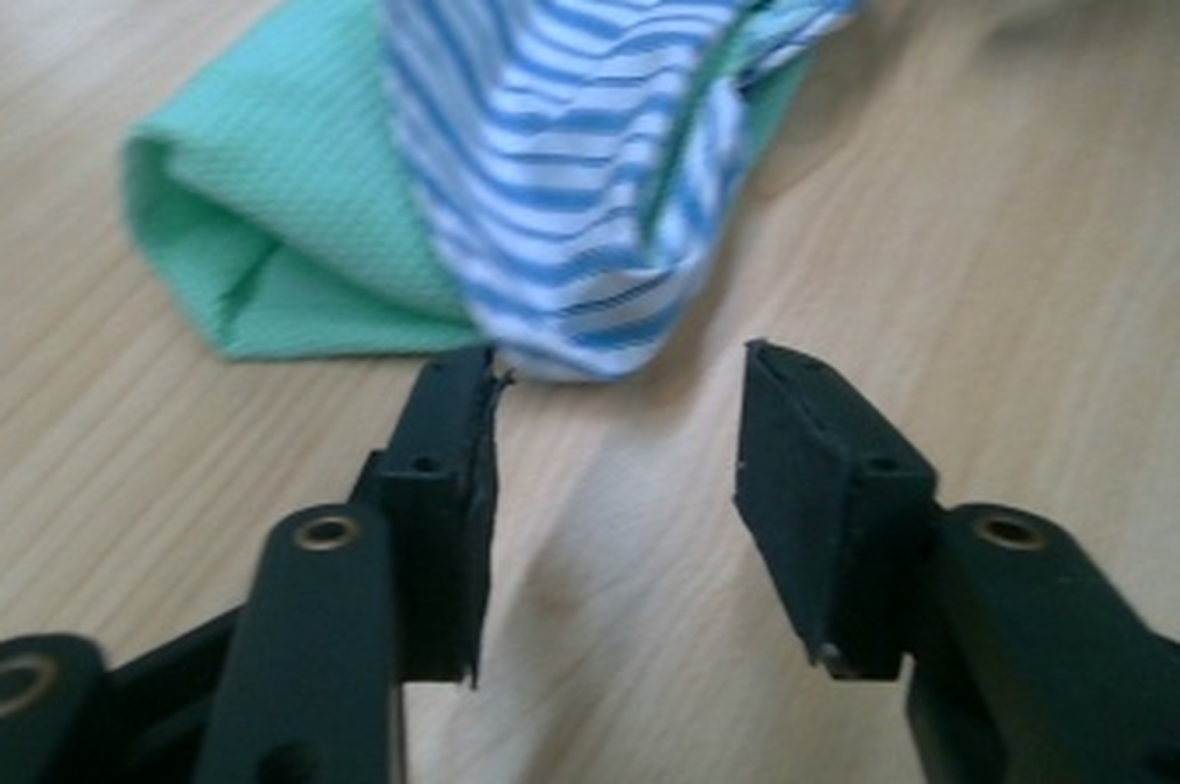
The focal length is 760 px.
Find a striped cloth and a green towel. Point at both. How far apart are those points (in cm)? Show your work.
Striped cloth: pixel (582, 57), depth: about 18.0 cm
Green towel: pixel (274, 218), depth: about 15.0 cm
Difference across the image: about 7.7 cm
Depth difference = 18.0 - 15.0 = 3.0 cm
Distance = sqrt(difference across the image^2 + depth difference^2) = sqrt(7.7^2 + 3.0^2) = 8.3 cm
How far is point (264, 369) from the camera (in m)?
0.161
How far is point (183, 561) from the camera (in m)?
0.140
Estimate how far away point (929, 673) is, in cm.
6.9
